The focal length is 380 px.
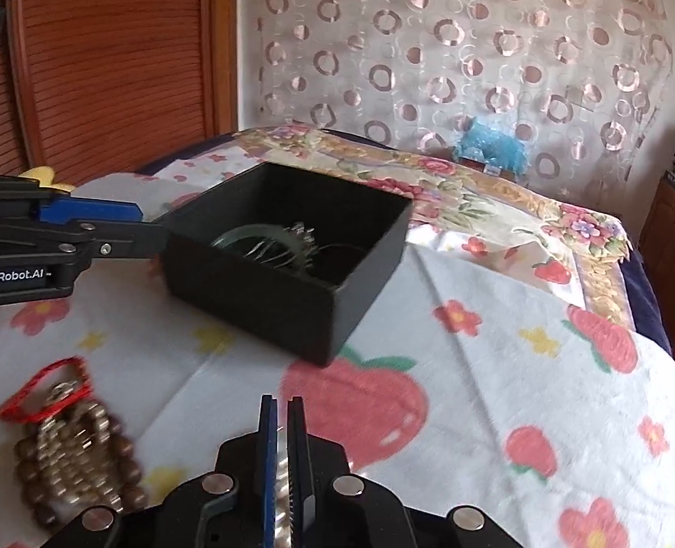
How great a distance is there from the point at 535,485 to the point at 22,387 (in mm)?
295

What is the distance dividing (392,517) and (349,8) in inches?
86.41

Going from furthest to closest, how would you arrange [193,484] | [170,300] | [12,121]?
1. [12,121]
2. [170,300]
3. [193,484]

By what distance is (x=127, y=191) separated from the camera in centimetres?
38.1

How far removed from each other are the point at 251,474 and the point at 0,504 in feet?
0.513

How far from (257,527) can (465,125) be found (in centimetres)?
209.7

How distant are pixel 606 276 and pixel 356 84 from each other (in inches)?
62.42

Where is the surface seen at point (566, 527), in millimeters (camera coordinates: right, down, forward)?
(122, 119, 135)

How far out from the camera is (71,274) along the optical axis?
109mm

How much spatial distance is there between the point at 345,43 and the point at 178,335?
2.059 metres

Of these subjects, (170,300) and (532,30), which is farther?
(532,30)

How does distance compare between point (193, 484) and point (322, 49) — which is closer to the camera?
point (193, 484)

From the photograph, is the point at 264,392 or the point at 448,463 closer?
the point at 448,463

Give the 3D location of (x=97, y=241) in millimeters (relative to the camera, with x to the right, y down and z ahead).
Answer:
(-99, -16, 137)

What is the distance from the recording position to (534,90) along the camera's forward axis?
160.1 cm

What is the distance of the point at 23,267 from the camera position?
92mm

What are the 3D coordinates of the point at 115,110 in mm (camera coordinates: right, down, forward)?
(-600, -483, 879)

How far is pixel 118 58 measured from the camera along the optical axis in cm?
81.5

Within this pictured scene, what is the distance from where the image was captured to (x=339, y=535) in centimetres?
6.5

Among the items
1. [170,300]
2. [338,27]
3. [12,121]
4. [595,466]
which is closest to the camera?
[595,466]

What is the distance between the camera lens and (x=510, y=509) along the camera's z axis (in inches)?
5.72

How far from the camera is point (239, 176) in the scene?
0.278 meters

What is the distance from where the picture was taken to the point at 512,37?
4.901ft
